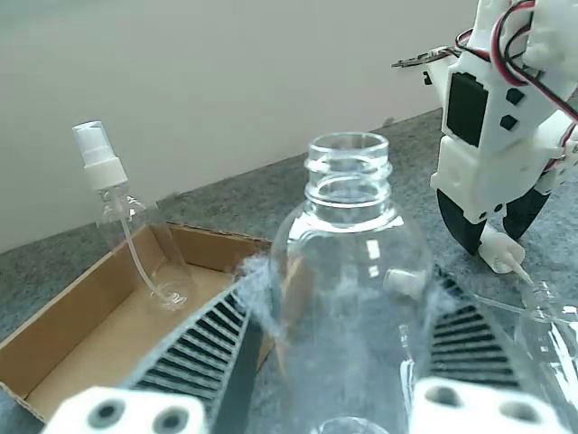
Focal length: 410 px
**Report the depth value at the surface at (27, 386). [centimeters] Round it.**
26 cm or so.

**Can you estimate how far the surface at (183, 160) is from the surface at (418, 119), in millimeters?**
It's about 278 mm.

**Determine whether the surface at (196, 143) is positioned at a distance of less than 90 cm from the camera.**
yes

